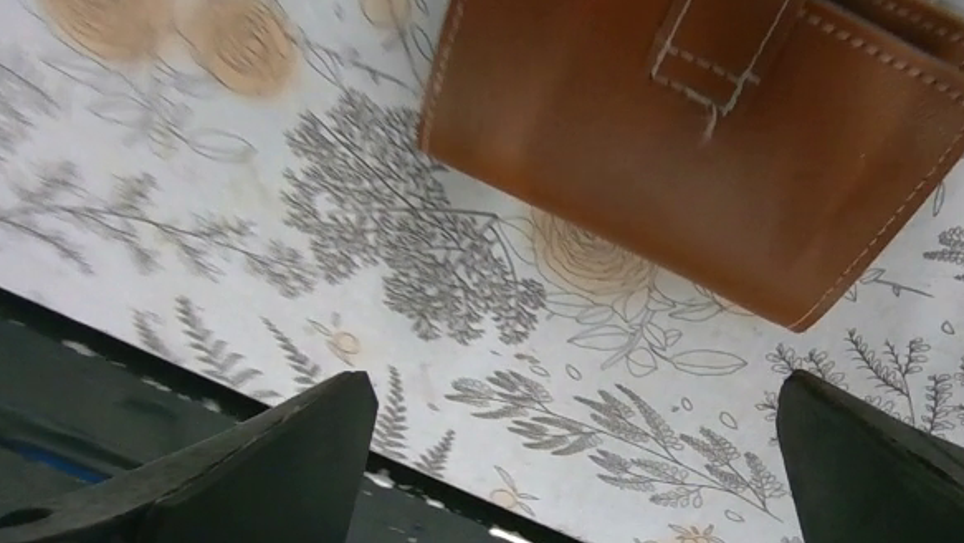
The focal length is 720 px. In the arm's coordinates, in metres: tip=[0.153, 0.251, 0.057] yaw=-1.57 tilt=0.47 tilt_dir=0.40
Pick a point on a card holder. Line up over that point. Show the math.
Card holder: pixel (711, 93)
Spot straight below the gripper: (611, 281)
Gap right in the image ≈ 0.024 m
Gap up in the image ≈ 0.057 m
Image right, in the arm's axes = (cos(yaw), sin(yaw)) = (cos(-1.57), sin(-1.57)) = (0.001, -1.000)
Image up, in the arm's axes = (-sin(yaw), cos(yaw)) = (1.000, 0.001)
Move = gap right * image right + gap up * image up = 0.024 * (0.001, -1.000) + 0.057 * (1.000, 0.001) = (0.057, -0.024) m
New position = tip + move = (0.153, 0.251) + (0.057, -0.024) = (0.210, 0.227) m
Distance to move = sqrt(0.057^2 + (-0.024)^2) = 0.062 m
Lined up already (within 0.02 m)? 0.062 >= 0.02, so no
